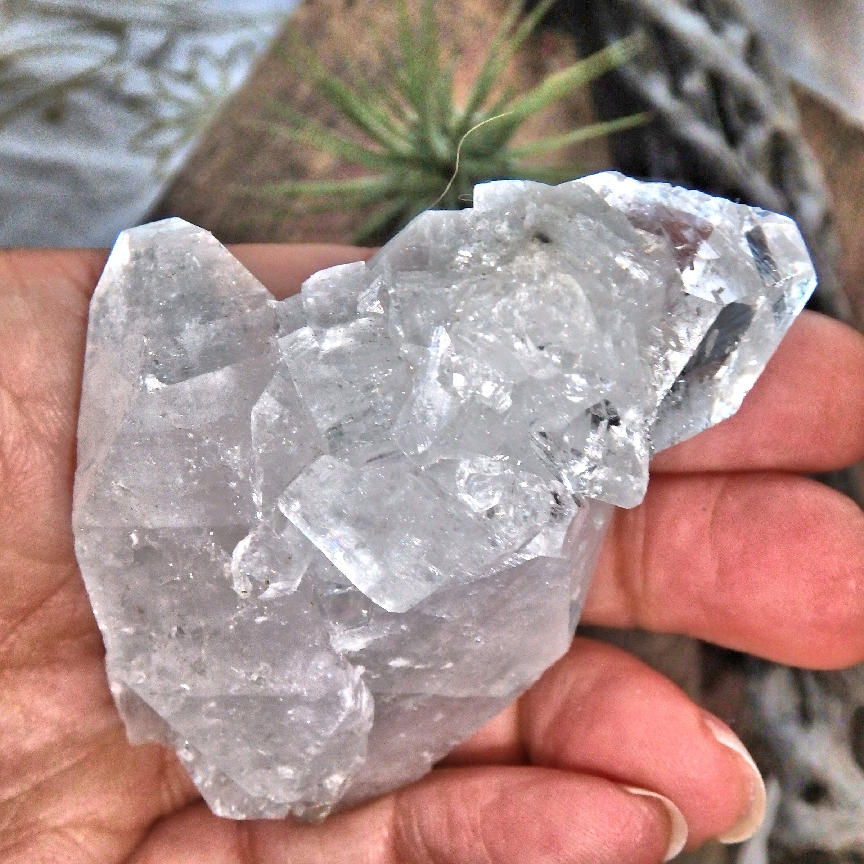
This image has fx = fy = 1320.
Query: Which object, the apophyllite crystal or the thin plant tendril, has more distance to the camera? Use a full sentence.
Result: In this photo, of the apophyllite crystal and the thin plant tendril, the more distant one is the thin plant tendril.
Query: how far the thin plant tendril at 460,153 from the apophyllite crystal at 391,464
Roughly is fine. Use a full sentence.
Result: The distance from the thin plant tendril at 460,153 to the apophyllite crystal at 391,464 is 5 cm.
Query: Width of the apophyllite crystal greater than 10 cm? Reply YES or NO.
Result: NO
